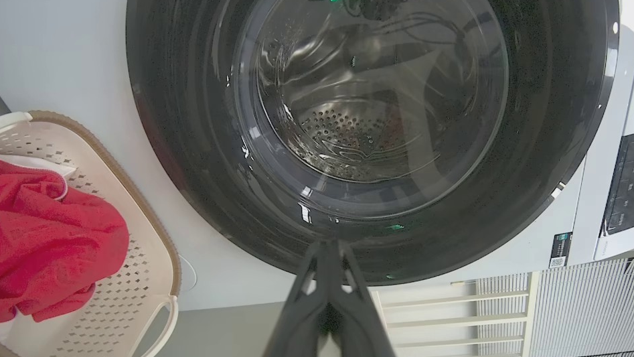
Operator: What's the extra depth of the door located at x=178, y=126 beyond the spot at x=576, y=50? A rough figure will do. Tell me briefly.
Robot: 0.12 m behind.
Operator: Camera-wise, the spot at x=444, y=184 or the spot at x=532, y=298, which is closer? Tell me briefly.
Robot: The spot at x=444, y=184, it seems.
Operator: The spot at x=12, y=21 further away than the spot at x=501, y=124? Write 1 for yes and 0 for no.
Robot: 1
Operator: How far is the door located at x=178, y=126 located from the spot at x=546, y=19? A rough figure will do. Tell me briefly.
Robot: Looks like 0.40 m.
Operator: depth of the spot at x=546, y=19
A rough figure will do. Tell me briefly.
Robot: The spot at x=546, y=19 sits about 0.29 m away.
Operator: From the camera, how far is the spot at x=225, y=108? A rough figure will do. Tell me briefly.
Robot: I'd say 0.40 m.
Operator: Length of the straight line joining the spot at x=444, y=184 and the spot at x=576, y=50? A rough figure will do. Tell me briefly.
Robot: Close to 0.19 m.
